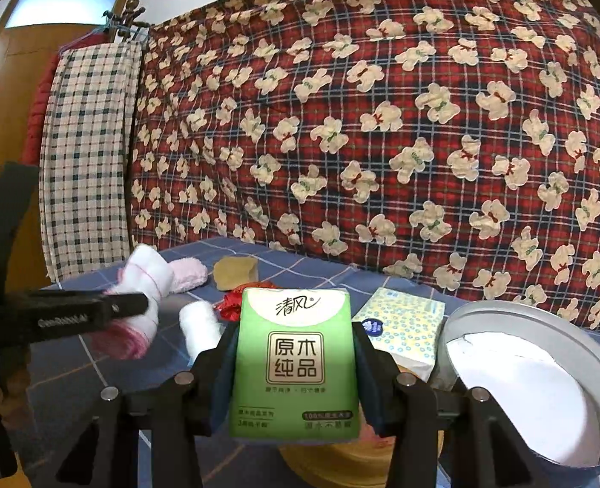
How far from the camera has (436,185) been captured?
0.393 meters

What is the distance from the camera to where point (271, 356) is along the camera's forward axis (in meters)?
0.094

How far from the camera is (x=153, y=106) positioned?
2.449 feet

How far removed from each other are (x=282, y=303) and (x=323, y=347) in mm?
26

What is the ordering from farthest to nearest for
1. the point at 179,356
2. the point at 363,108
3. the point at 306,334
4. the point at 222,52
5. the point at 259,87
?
1. the point at 222,52
2. the point at 259,87
3. the point at 363,108
4. the point at 179,356
5. the point at 306,334

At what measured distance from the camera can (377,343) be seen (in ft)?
0.678

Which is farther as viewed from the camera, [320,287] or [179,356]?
[320,287]

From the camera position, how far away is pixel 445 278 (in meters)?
0.432

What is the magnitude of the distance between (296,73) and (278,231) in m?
0.359

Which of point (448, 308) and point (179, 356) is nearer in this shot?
point (179, 356)

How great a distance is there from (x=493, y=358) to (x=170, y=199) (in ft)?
2.956

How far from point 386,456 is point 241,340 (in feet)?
0.340

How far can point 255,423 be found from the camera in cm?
7.6

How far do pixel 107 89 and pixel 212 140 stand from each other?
1.991 ft

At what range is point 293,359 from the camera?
9.3 centimetres

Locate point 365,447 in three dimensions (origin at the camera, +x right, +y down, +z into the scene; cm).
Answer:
(3.7, 11.0, 10.7)

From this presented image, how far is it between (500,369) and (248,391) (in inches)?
12.05

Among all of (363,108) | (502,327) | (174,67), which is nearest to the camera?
(502,327)

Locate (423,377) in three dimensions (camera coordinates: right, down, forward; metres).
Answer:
(0.105, 0.111, 0.182)

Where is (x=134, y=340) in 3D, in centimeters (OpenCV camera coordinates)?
(-12.5, 7.1, 15.9)

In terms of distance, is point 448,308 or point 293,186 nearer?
point 448,308

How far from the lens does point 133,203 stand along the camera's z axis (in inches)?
33.14

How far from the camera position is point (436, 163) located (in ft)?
1.254
